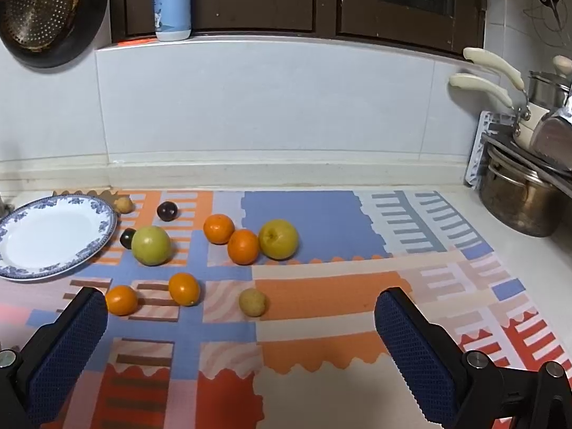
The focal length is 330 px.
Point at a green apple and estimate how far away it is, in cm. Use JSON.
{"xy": [278, 237], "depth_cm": 37.0}
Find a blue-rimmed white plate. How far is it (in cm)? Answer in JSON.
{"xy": [52, 235], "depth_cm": 41.8}
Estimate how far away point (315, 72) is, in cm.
48.7
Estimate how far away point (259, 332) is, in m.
0.292
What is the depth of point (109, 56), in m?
0.461
